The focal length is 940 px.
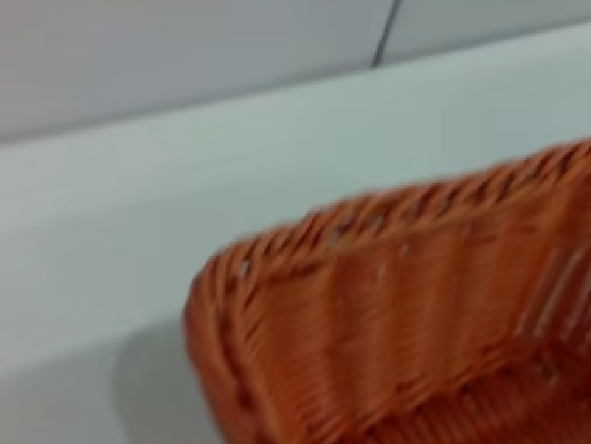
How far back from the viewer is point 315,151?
1.614 feet

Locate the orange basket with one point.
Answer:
(473, 423)

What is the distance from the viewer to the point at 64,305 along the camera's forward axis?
40.0 centimetres

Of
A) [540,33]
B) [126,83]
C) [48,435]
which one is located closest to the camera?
[48,435]

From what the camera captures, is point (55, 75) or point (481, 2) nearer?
point (55, 75)

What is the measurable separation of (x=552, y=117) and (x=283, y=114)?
16.5cm

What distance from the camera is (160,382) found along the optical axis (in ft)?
1.27

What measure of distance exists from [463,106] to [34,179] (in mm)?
243

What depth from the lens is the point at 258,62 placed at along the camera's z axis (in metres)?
0.51

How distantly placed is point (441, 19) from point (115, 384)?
0.31 metres

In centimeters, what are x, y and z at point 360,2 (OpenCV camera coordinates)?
(3.5, -11.7, 51.8)

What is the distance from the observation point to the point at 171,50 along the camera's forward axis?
1.539ft

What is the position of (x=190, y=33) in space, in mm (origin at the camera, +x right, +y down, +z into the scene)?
(-51, -92, 467)

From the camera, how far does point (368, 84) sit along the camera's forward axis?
537 mm

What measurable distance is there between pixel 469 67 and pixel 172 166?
0.680 ft

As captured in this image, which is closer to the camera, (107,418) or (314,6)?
(107,418)

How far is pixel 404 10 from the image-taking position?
21.58 inches

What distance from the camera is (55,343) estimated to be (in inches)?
15.28
